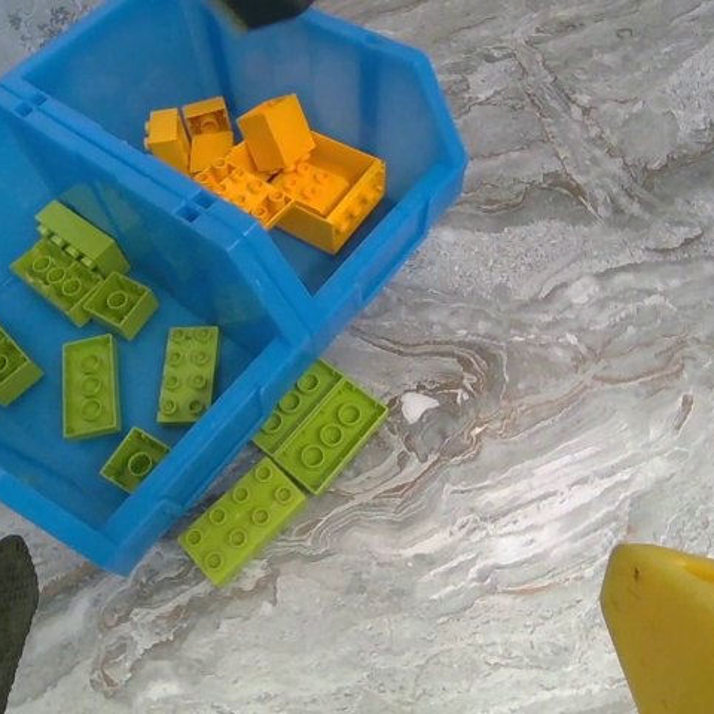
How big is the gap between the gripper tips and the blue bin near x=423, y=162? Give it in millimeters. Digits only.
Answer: 321
